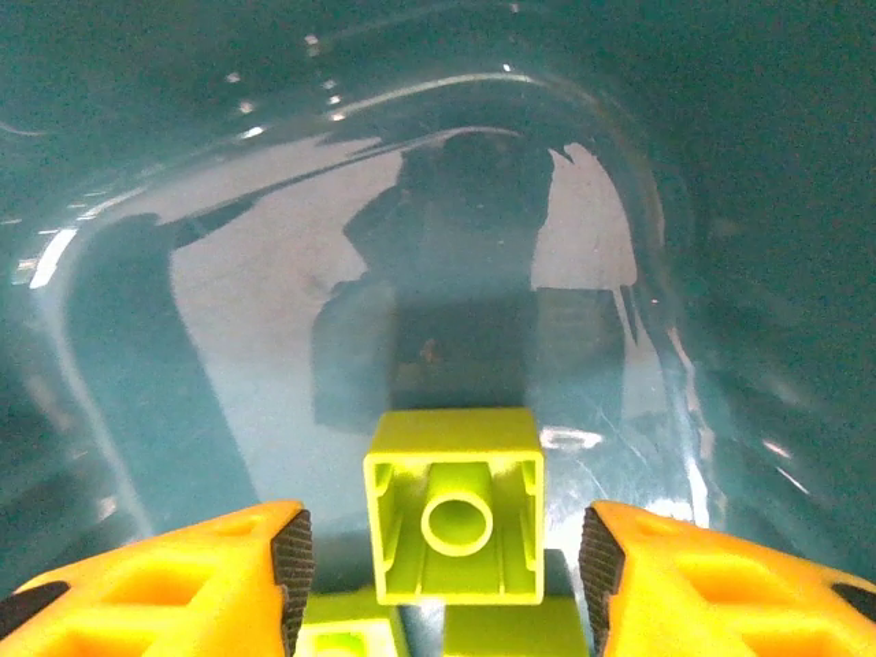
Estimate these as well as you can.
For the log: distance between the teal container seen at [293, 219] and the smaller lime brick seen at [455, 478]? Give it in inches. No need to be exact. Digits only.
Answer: 2
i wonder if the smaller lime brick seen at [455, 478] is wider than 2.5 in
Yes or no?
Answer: no
